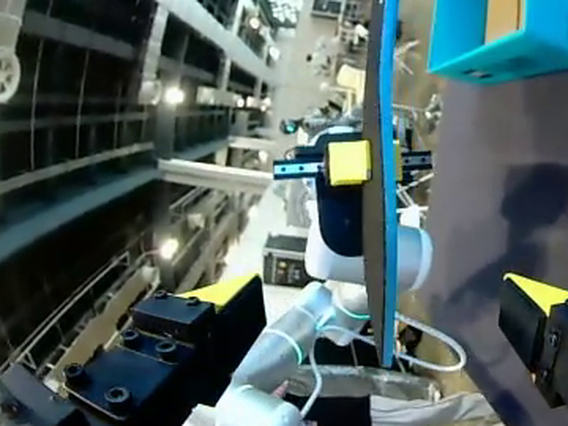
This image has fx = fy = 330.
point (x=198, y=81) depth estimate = 7.10 metres
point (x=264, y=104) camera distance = 7.37 metres
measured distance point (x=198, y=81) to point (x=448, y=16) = 7.39 metres
